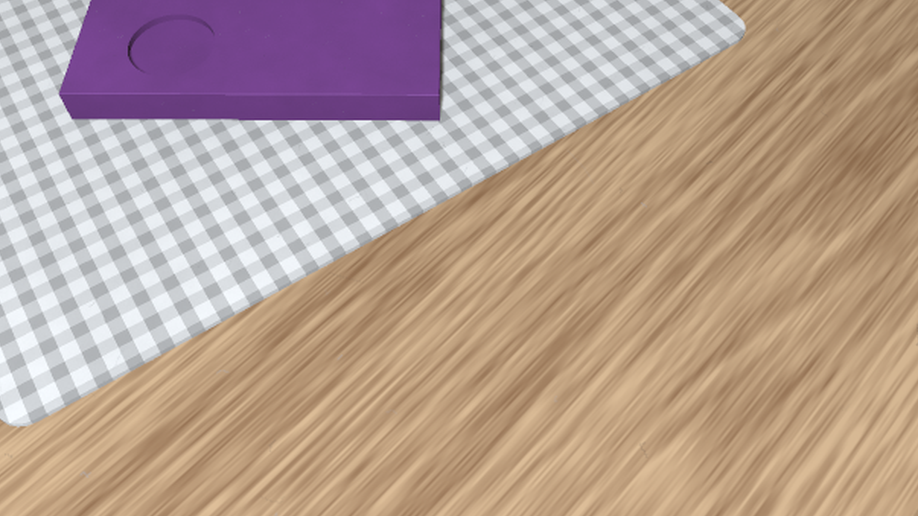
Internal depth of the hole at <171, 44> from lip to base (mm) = 4mm
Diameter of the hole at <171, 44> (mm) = 48mm
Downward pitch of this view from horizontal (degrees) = 59 degrees
